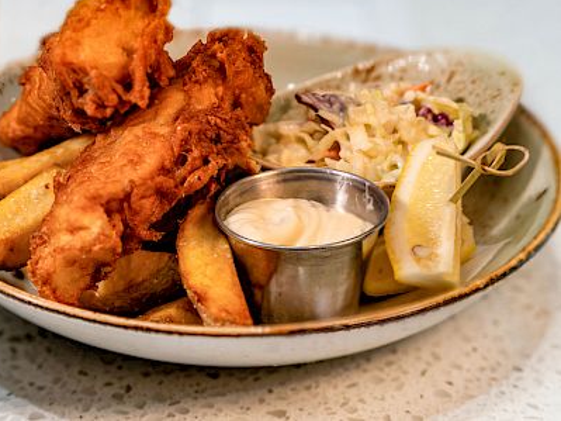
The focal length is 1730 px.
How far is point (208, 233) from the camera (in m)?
0.652
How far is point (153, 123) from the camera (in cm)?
66.0
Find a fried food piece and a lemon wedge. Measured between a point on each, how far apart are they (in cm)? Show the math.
Fried food piece: at (153, 165), depth ≈ 63.9 cm
Lemon wedge: at (426, 218), depth ≈ 65.4 cm
Offset in the image plane ≈ 10.5 cm
Depth offset = 65.4 − 63.9 = 1.5 cm
Total distance = √(offset in the image plane² + depth offset²) = √(10.5² + 1.5²) = 10.6 cm
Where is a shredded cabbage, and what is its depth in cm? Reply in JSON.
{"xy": [363, 128], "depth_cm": 74.4}
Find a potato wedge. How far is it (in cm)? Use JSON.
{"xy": [210, 271], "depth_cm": 63.3}
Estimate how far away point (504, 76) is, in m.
0.775
